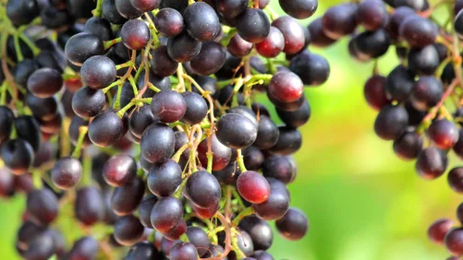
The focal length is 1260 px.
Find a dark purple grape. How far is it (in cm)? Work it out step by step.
Pixel: (236, 131)
Opposite edges: (216, 124), (256, 137)
Apparent size = sqrt((256 - 216)**2 + (137 - 124)**2) = 42 px
True size ~ 1.5 cm
Depth = focal length * true size / apparent size = 1260 * 1.5 / 42 = 45.0 cm
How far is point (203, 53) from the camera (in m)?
0.456
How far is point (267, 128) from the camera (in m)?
0.474
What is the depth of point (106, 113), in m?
0.446
